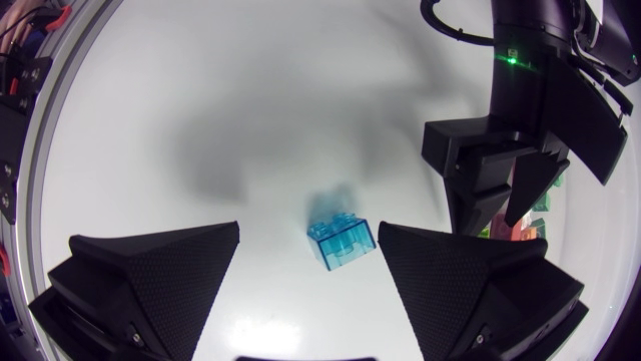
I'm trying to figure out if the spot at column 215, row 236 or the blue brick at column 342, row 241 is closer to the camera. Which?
the spot at column 215, row 236
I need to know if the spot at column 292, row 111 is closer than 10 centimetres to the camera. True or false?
false
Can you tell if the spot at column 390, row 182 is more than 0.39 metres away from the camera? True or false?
false
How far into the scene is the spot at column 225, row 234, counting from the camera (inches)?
3.6 inches
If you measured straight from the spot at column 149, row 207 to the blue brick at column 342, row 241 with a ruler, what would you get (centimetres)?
13.0 centimetres
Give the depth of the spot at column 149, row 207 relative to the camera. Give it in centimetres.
12.7 centimetres
